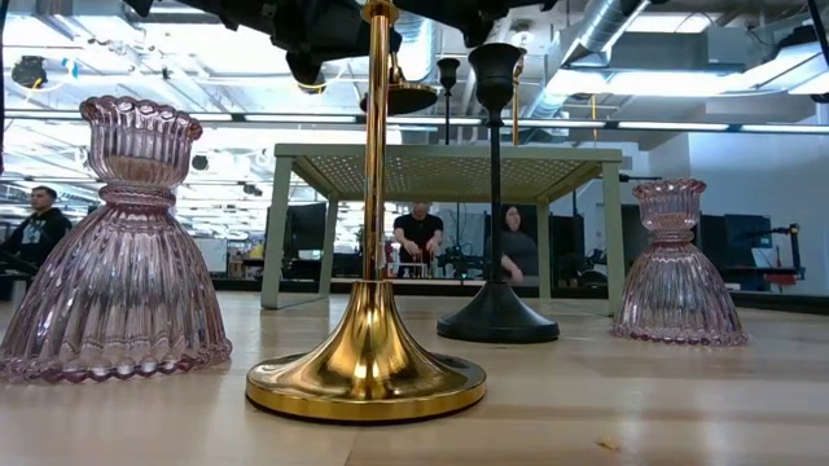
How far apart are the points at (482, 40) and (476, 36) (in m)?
0.016
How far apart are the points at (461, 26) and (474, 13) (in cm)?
4.7
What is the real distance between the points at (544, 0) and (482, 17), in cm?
7.2
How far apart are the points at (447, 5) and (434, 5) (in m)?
0.012
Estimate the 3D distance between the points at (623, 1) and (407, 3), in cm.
18.6
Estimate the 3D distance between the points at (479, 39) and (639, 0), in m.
0.142
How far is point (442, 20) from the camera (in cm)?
38.5
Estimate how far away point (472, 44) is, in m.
0.437
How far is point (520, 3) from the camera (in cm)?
35.7
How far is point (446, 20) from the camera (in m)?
0.383
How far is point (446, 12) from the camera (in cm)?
37.7
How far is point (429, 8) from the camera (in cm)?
37.5
